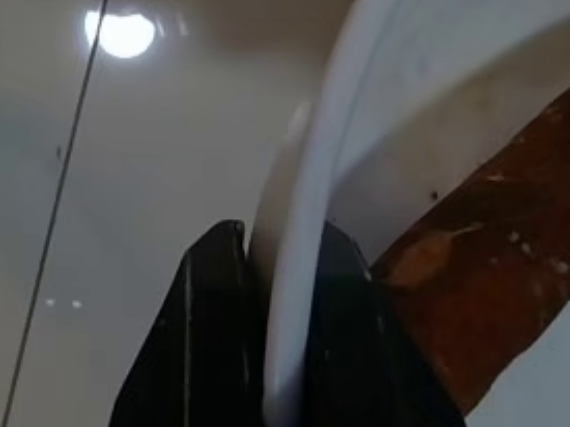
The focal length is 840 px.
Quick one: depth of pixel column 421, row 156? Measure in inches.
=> Around 5.2 inches.
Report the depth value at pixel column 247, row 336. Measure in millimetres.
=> Looks like 78 millimetres.
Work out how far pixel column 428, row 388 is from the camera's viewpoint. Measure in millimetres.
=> Its depth is about 77 millimetres.
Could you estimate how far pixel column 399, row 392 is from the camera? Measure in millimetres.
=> 75 millimetres or so.
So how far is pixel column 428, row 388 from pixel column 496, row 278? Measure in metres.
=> About 0.038 metres apart.
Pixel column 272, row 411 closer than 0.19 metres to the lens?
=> Yes
